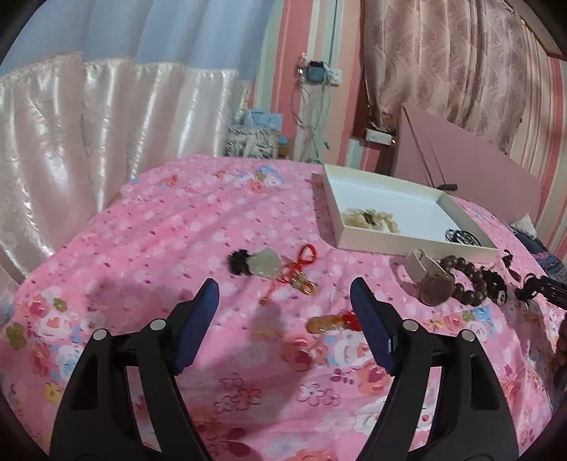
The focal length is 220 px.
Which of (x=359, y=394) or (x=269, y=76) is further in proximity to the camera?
(x=269, y=76)

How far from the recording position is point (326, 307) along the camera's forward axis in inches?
7.38

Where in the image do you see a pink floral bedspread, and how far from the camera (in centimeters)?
[149,234], 21.7 centimeters

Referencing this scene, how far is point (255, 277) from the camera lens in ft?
0.688

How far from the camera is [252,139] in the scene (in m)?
0.712

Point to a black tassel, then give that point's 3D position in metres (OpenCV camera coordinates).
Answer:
[239, 262], at (-0.043, 0.035, 0.209)

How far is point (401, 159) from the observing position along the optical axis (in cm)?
98.8

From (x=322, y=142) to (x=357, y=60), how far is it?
1.681 ft

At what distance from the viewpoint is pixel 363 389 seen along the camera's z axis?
120 mm

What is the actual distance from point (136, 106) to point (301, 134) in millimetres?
913

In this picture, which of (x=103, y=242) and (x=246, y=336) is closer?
(x=246, y=336)

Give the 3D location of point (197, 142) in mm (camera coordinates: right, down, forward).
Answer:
(-241, -236, 549)

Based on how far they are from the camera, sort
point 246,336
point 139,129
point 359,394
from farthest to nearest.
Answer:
point 139,129
point 246,336
point 359,394

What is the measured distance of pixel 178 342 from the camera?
64 millimetres

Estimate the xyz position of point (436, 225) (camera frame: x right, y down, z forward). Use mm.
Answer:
(304, -2, 358)

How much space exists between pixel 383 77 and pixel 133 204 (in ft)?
3.847

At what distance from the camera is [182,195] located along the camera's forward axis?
0.312m

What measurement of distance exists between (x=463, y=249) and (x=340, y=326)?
0.250m

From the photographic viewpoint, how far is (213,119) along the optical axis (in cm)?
54.1
